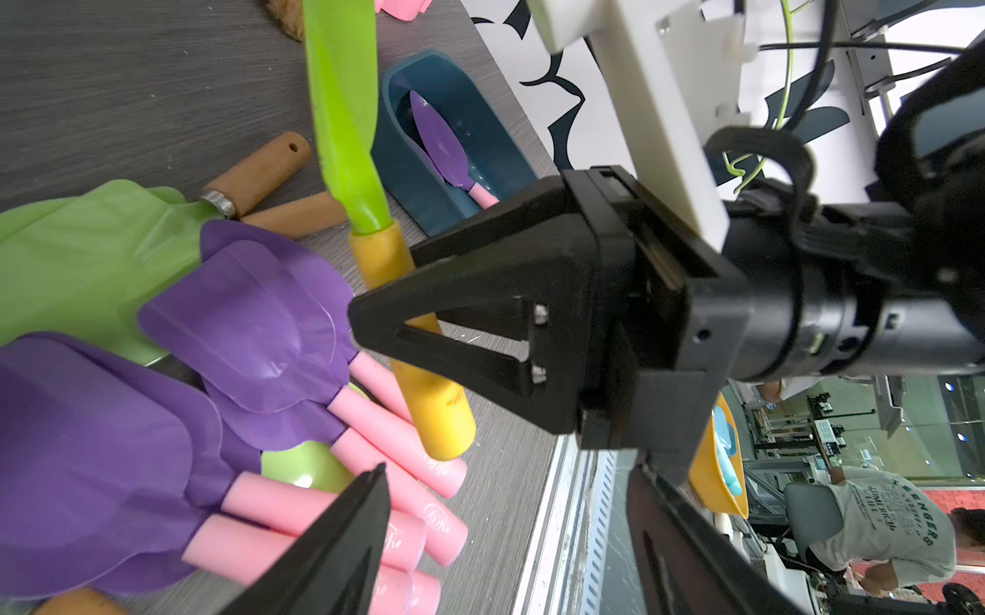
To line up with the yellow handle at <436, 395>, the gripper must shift left.
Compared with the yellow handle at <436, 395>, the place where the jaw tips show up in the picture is lower.
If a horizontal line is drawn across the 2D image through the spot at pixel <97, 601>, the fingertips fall above it.
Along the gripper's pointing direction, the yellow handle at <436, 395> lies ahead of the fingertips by 0.037m.
